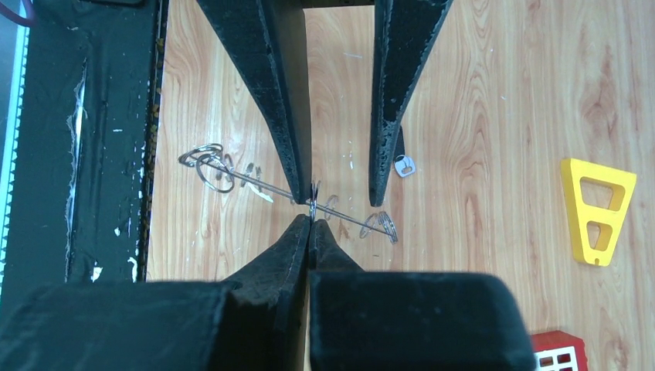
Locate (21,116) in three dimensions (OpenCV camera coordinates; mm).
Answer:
(-303, -67, 328)

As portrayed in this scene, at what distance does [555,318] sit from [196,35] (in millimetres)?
536

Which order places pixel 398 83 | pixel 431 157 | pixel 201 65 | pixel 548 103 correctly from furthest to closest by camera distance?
pixel 548 103 → pixel 431 157 → pixel 201 65 → pixel 398 83

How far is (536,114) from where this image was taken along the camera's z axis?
1.393 feet

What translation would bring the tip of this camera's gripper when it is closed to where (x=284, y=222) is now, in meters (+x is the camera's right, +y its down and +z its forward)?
(-0.037, 0.025, 0.211)

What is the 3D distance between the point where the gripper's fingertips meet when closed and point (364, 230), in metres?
0.232

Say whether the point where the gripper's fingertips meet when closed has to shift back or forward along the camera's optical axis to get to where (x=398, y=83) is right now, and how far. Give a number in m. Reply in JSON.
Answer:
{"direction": "back", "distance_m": 0.059}

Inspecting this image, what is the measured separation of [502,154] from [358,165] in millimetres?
186

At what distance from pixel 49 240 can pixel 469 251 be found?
1.464 ft

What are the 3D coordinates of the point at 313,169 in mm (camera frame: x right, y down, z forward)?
(-11, -16, 372)

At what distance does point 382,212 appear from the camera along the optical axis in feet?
1.241

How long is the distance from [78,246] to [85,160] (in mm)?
86

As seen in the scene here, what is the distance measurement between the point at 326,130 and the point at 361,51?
0.355 feet

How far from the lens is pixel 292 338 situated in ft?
0.258

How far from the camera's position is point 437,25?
0.261 ft

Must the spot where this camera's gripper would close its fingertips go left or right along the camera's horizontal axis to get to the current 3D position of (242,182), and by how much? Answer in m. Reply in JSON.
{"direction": "left", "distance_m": 0.082}

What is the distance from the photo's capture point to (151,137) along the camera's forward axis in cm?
35.1

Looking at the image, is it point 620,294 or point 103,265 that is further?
point 620,294

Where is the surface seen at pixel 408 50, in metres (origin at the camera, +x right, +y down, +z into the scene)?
(0.021, -0.034, 0.084)

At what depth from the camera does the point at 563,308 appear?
1.313 ft

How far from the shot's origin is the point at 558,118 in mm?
429

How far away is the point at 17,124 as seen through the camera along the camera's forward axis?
1.075ft

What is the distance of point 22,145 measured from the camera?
0.326 m

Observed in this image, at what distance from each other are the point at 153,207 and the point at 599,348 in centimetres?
54.7

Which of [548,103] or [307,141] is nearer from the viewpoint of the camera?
[307,141]

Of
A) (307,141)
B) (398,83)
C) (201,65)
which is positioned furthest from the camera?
(201,65)

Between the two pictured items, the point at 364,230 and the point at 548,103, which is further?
the point at 548,103
